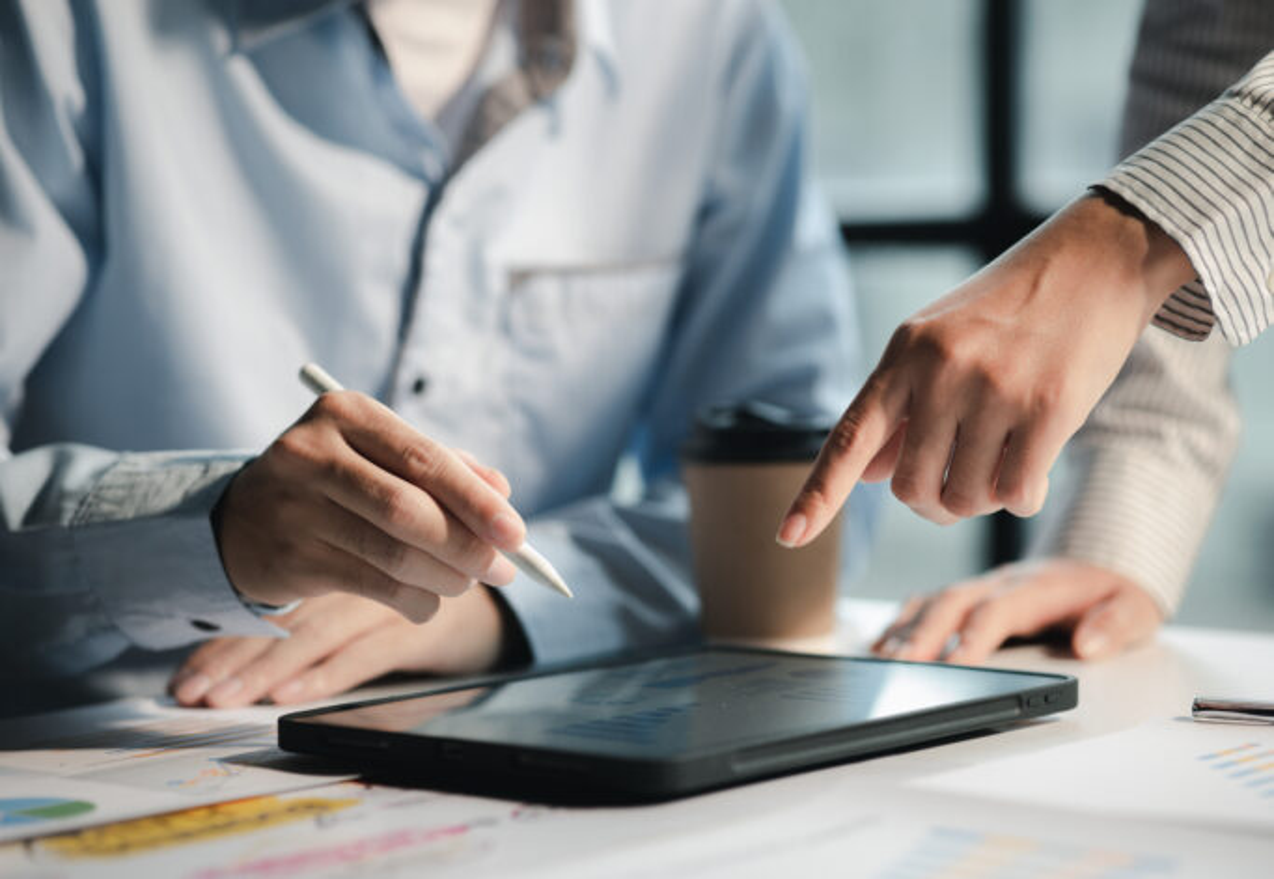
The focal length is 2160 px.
The takeaway coffee cup is roughly 7.5 centimeters across.
Of the takeaway coffee cup and the tablet screen, the shallower in depth is the tablet screen.
A ruler laid along the takeaway coffee cup would read about 12.1 centimeters.
